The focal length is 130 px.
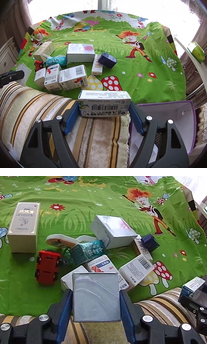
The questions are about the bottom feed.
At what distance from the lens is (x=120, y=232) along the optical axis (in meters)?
0.264

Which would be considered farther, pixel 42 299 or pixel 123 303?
pixel 42 299

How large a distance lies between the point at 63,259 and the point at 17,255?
0.293ft

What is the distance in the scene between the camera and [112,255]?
0.939 ft

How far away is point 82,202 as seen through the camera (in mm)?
369

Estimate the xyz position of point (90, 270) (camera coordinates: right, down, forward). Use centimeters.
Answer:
(-1.9, 1.7, 20.3)

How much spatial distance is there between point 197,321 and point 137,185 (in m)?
0.561

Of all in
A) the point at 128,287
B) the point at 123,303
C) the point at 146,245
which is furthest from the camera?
the point at 146,245

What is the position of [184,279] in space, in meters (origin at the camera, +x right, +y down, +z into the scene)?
(0.217, 0.052, 0.313)

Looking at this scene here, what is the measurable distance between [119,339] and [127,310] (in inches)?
2.62

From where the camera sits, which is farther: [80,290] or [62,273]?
[62,273]

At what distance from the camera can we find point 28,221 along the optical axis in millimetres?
203

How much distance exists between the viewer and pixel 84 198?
38.8cm

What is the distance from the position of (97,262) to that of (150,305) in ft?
0.363

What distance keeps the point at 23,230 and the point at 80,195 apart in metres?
0.259

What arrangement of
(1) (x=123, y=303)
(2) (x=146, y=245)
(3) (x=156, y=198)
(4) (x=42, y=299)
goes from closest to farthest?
(1) (x=123, y=303), (4) (x=42, y=299), (2) (x=146, y=245), (3) (x=156, y=198)

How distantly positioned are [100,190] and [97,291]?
0.433m

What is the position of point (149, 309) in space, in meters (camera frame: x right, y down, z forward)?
(0.070, 0.075, 0.188)

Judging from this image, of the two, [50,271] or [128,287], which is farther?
[128,287]

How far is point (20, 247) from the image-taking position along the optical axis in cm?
20.7

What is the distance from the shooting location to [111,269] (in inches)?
8.46

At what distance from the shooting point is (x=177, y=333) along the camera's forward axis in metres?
0.067

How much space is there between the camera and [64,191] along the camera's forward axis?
38.4 centimetres
